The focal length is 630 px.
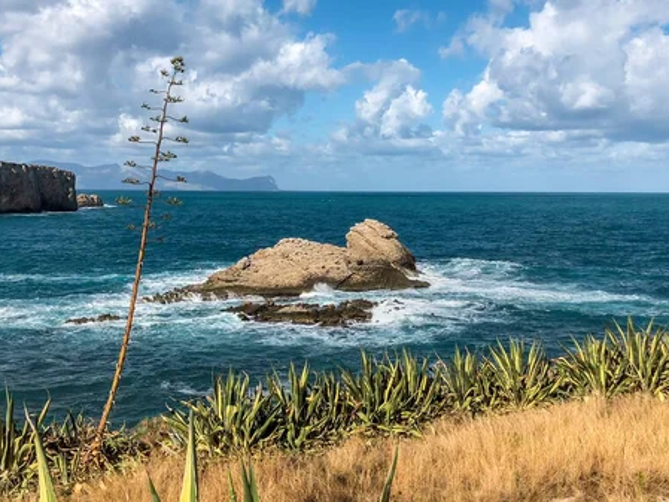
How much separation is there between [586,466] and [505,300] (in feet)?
99.1

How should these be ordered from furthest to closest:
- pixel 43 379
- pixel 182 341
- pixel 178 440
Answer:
pixel 182 341
pixel 43 379
pixel 178 440

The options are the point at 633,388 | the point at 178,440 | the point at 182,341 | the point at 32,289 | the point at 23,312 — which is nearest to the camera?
the point at 178,440

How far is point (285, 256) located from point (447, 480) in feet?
112

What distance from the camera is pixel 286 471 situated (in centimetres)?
671

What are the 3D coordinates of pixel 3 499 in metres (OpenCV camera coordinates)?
(-3.80, 2.86, 6.99)

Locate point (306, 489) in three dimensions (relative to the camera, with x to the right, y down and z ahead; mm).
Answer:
(-286, 2383, 6239)

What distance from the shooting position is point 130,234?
77525mm

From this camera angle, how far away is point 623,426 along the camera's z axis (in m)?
7.95

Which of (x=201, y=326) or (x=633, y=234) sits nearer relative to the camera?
(x=201, y=326)

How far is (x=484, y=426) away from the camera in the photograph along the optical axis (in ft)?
27.9

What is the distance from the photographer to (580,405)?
9729 millimetres

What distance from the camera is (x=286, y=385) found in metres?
20.9

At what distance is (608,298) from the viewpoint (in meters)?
37.1

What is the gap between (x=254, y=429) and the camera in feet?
30.0

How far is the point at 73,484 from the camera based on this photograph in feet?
24.2

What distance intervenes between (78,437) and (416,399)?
540 centimetres

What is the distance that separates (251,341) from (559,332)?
1399cm

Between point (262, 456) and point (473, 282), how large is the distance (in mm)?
35648

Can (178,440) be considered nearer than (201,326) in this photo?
Yes

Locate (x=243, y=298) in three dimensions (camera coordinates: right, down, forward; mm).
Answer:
(-5336, 2799, 36397)

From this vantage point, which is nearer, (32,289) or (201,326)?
(201,326)

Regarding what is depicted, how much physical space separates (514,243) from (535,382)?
58604mm
